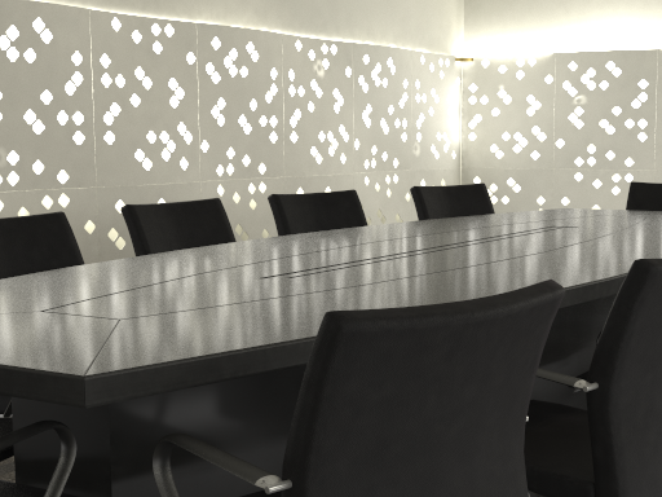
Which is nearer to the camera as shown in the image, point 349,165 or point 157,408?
point 157,408

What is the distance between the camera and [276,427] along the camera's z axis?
6.81 ft

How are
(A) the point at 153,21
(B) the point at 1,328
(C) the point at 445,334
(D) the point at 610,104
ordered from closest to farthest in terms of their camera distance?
(C) the point at 445,334
(B) the point at 1,328
(A) the point at 153,21
(D) the point at 610,104

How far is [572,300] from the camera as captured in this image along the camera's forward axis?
2236 millimetres

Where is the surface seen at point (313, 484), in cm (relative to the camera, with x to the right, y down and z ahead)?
(-2, 28, 135)

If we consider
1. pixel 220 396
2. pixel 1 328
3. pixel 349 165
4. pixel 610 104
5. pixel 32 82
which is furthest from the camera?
pixel 610 104

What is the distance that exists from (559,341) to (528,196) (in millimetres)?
3855

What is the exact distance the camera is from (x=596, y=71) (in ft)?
20.7

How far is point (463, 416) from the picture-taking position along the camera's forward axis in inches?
57.5

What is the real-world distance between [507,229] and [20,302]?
6.11 ft

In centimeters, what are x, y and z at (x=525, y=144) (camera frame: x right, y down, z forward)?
(115, -62, 676)

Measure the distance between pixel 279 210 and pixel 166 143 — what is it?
39.5 inches

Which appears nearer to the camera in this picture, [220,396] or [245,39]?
[220,396]

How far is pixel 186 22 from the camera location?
15.7 feet

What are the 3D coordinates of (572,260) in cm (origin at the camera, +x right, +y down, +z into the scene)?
(57, 3, 269)

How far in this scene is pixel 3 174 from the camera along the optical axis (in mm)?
4047

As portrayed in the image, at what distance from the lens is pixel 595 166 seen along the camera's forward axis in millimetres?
6402

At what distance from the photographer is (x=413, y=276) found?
7.94ft

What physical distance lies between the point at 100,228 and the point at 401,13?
2.57 meters

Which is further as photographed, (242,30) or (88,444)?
(242,30)

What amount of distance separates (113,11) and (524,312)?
11.1 ft

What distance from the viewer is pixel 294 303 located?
80.5 inches

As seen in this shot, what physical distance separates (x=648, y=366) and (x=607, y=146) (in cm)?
463
